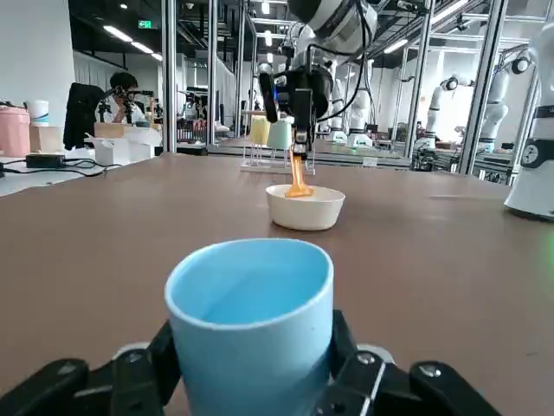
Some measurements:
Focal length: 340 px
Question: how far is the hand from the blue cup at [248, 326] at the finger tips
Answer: ~6.1 cm

